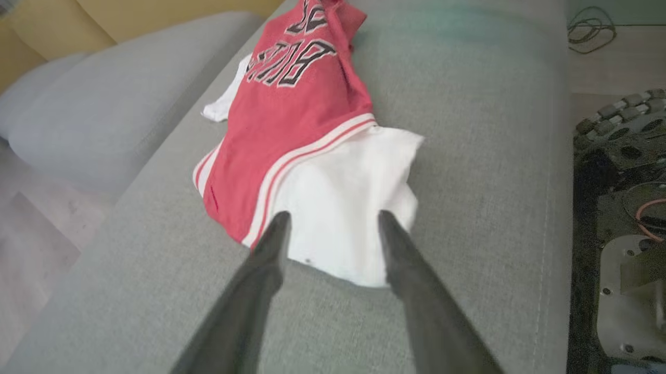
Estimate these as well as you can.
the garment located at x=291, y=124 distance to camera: 21.8 cm.
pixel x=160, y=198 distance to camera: 31.8 cm.
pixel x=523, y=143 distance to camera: 18.7 cm.
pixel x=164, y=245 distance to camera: 26.6 cm.
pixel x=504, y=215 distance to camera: 16.8 cm.
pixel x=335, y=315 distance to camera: 17.1 cm.
